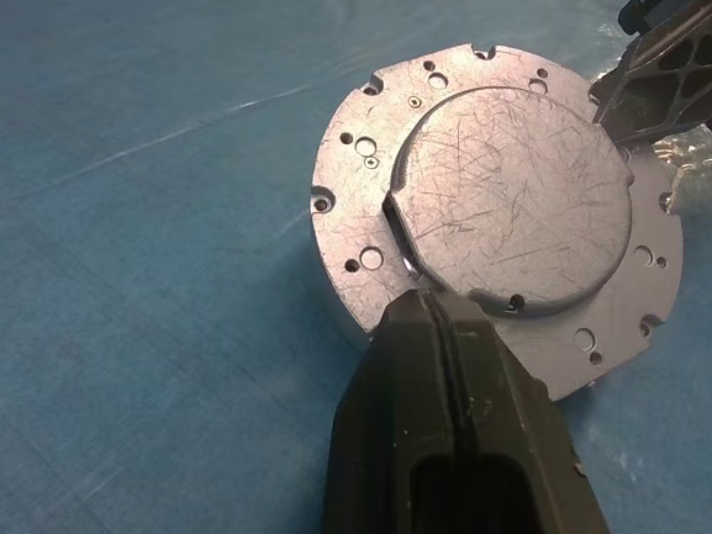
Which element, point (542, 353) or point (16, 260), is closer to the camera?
point (542, 353)

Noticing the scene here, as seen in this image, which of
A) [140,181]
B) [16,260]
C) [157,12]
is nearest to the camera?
[16,260]

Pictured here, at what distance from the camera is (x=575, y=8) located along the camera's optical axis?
0.363 meters

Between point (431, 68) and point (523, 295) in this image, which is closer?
point (523, 295)

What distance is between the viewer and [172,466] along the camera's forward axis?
11.0 cm

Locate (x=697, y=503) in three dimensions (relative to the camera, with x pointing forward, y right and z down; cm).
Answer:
(11.1, 8.1, 5.6)

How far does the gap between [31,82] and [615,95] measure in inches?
9.64

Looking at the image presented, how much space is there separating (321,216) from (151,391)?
6.1cm

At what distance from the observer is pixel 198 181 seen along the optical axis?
17.9 cm

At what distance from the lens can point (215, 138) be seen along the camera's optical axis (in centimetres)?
19.9

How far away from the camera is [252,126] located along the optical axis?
0.683ft

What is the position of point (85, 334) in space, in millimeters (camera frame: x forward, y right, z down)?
(132, -73, 18)

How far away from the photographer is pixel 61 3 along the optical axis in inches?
11.57

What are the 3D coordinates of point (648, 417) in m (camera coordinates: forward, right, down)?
(0.126, 0.078, 0.040)

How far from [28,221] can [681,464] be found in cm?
20.4

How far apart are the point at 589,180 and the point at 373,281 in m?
0.059

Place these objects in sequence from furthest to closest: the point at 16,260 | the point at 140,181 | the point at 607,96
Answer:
the point at 140,181
the point at 16,260
the point at 607,96

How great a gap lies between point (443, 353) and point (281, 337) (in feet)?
0.233

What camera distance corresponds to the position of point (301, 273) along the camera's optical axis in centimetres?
15.2

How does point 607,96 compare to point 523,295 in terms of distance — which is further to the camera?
point 607,96

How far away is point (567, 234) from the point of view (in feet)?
0.363

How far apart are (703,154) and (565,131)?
157 millimetres

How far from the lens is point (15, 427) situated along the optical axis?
0.377 ft
